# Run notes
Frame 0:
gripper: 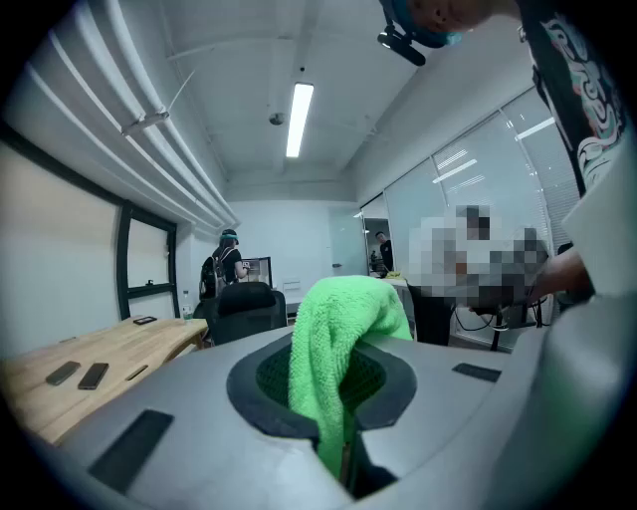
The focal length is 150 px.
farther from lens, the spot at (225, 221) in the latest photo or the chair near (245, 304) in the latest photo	the spot at (225, 221) in the latest photo
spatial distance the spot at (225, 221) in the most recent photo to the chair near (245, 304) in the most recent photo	2.4 m
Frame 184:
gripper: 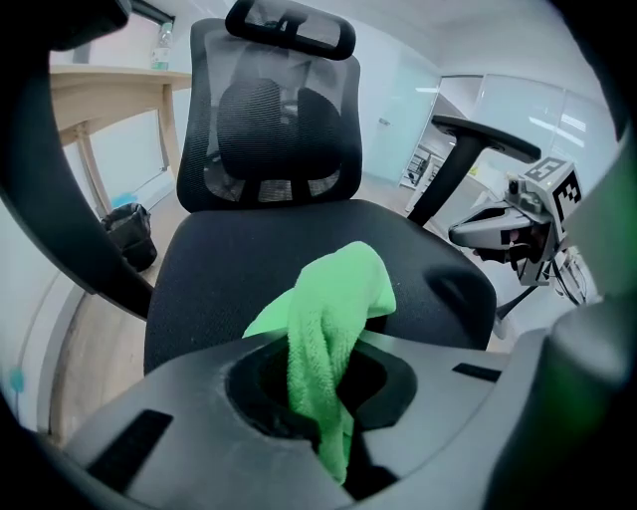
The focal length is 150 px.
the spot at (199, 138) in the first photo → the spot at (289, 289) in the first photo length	3.1 m
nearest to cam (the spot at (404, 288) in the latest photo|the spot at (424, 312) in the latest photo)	the spot at (424, 312) in the latest photo
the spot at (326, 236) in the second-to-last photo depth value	3.4 m
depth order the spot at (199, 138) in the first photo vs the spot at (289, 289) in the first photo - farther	the spot at (289, 289) in the first photo
